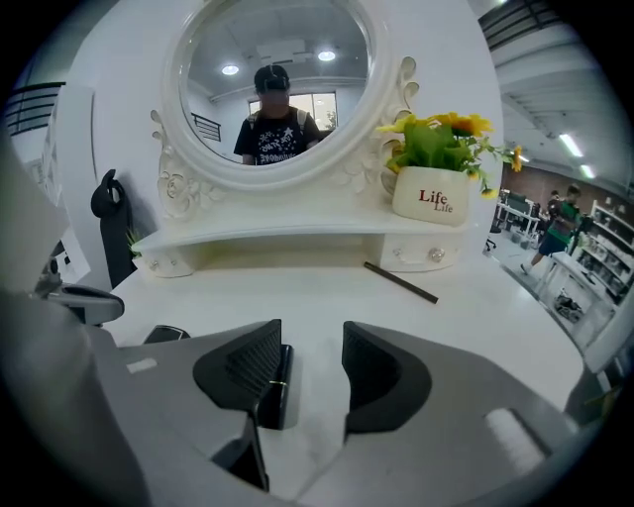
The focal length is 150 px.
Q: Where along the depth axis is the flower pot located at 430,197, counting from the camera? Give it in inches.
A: approx. 6.7 inches
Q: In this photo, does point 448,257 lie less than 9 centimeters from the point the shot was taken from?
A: no
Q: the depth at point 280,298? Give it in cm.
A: approx. 20.8 centimeters
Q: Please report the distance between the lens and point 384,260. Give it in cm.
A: approx. 23.2 centimeters
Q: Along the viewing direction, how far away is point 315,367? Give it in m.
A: approx. 0.122 meters
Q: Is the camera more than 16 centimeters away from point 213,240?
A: yes
